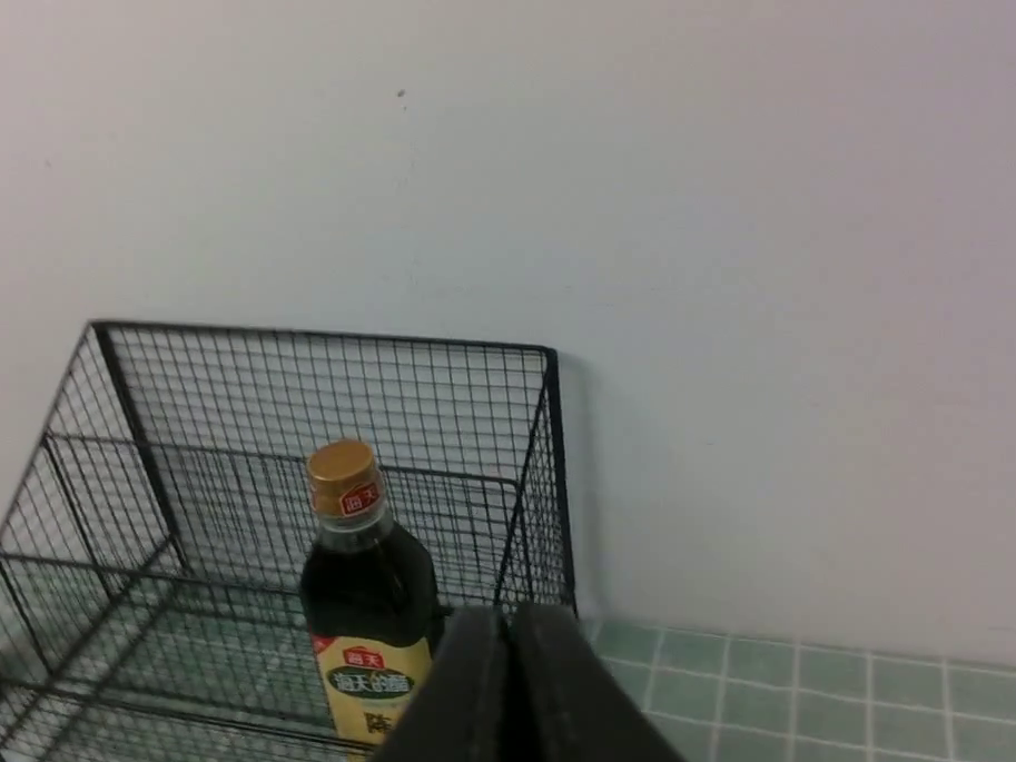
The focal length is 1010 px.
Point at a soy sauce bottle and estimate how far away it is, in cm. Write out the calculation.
Position in the image: (367, 576)
Opposite edges: (303, 606), (434, 573)
Apparent size = sqrt((434 - 303)**2 + (606 - 573)**2) = 135 px
Actual size ~ 7.1 cm
Depth = focal length * actual size / apparent size = 1010 * 7.1 / 135 = 53.1 cm
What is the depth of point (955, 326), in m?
0.569
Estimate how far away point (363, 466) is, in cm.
47.2
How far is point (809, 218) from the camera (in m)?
0.559
